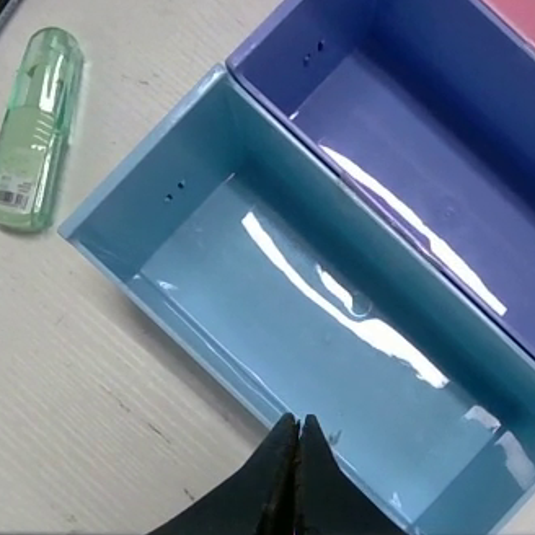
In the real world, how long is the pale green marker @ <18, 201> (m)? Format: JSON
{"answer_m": 0.087}
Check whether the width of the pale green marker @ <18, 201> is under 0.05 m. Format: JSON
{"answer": true}
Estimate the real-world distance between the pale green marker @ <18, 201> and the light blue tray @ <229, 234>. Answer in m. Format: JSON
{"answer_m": 0.086}
